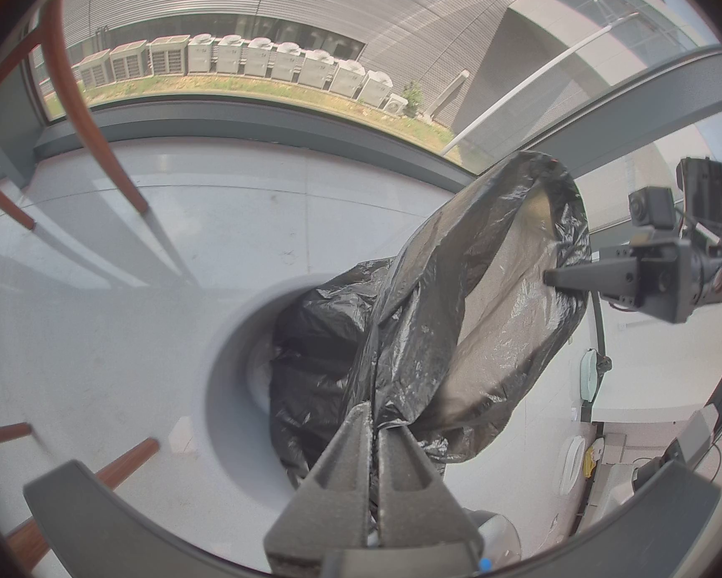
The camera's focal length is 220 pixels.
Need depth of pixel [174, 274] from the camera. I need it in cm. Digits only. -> 29.3
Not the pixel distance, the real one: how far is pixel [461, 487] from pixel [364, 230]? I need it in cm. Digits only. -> 75.4
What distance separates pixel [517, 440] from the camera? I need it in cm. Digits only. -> 60.4
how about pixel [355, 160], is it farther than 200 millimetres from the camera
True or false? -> True.
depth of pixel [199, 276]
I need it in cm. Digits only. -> 31.3
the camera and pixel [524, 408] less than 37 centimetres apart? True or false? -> False.
